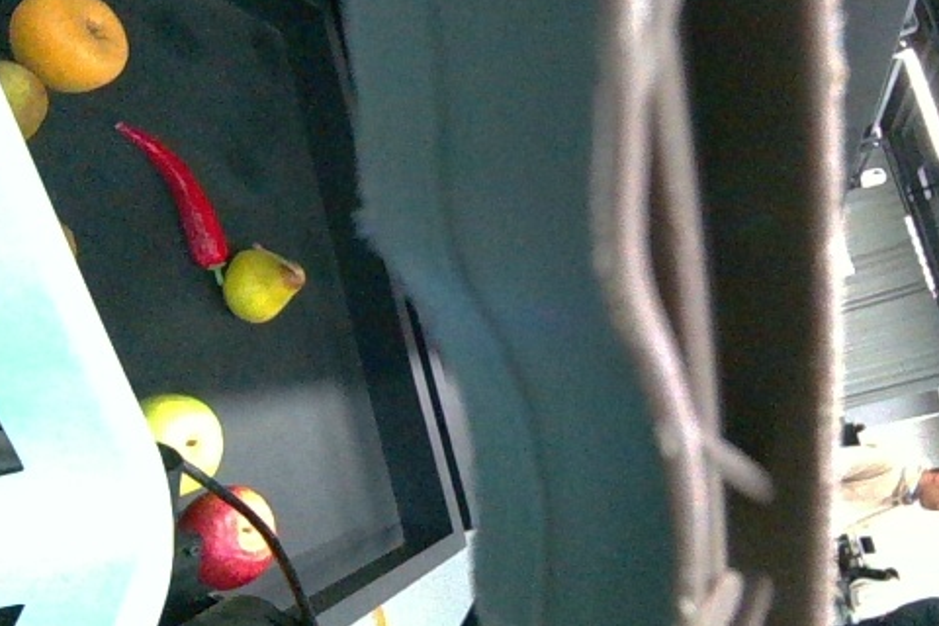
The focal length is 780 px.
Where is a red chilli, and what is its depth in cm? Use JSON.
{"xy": [200, 220], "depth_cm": 70.8}
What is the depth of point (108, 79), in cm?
61.9
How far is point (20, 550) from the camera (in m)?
0.218
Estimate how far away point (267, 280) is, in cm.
72.8
